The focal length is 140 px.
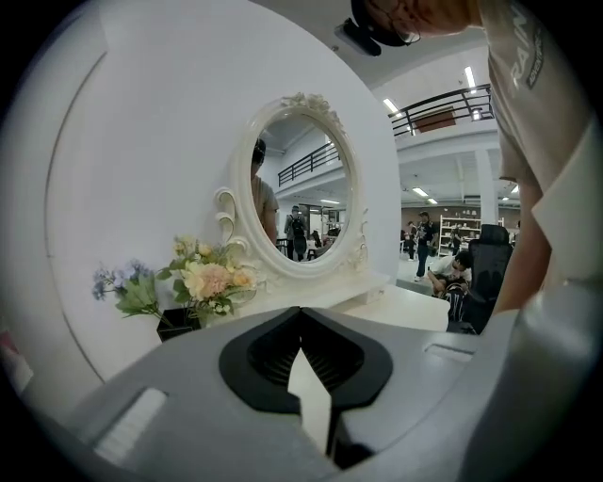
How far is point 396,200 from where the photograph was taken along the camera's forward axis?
94.7 centimetres

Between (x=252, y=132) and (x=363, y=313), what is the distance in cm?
73.4

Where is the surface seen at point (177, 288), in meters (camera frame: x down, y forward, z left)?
(0.110, 0.237, 0.267)

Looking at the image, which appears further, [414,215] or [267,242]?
[414,215]

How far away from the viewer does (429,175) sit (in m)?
3.065

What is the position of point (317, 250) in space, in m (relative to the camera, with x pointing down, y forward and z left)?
(0.054, 0.574, -0.064)

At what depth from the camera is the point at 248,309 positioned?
0.375 meters

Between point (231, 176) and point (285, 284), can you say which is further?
point (285, 284)

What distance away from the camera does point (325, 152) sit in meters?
0.577

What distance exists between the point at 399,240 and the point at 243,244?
1.131 meters

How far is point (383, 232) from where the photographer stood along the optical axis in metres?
0.823

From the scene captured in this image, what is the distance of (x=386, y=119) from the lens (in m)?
0.915

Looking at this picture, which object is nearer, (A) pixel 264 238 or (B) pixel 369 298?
(A) pixel 264 238

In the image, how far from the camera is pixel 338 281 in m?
0.579

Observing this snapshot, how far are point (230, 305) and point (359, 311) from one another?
47.7 centimetres

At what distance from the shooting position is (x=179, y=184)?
0.295 metres

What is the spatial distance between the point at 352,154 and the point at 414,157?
301.5cm

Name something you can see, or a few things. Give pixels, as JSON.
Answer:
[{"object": "oval mirror", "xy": [301, 192]}]
